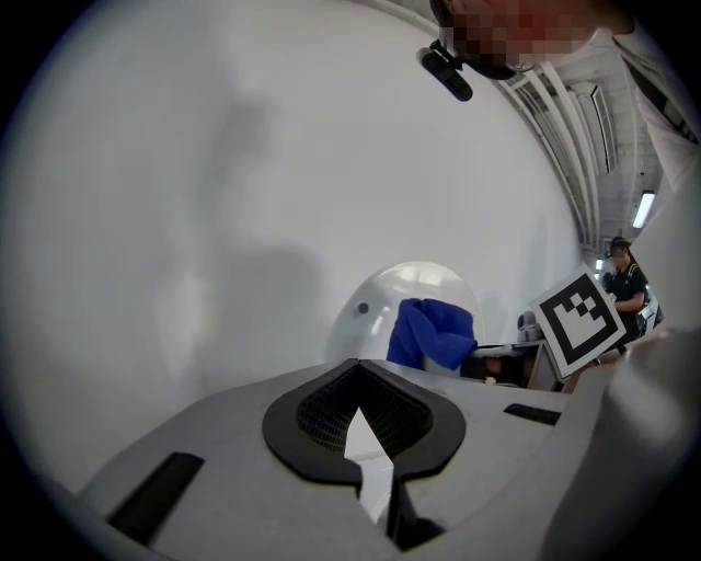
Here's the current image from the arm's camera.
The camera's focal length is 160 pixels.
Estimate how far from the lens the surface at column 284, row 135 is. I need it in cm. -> About 39.1 centimetres from the camera.
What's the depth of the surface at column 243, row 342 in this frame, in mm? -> The surface at column 243, row 342 sits about 480 millimetres away.
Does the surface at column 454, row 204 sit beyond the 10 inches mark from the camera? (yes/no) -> Yes.
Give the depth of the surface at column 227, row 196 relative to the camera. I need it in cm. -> Depth: 38.3 centimetres.
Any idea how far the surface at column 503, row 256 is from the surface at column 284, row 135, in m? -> 1.216 metres or so.
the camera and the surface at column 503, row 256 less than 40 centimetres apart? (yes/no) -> No.
